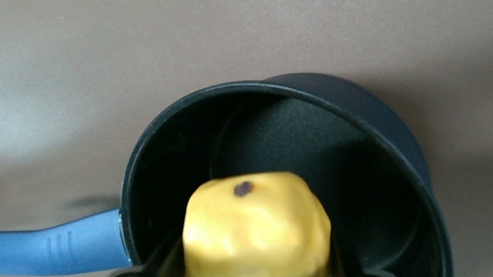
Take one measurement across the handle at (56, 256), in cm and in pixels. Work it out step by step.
Physical size ~ 3.6 cm
Edge pixels: (51, 228), (60, 274)
Apparent size = sqrt((60 - 51)**2 + (274 - 228)**2) = 47 px
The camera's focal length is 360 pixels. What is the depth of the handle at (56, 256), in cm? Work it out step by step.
Depth = focal length * physical size / apparent size = 360 * 3.6 / 47 = 27.6 cm
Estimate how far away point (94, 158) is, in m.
0.321
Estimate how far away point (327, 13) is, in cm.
22.1
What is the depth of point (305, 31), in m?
0.228
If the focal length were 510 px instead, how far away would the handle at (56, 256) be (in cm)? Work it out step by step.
Depth = focal length * physical size / apparent size = 510 * 3.6 / 47 = 39.1 cm
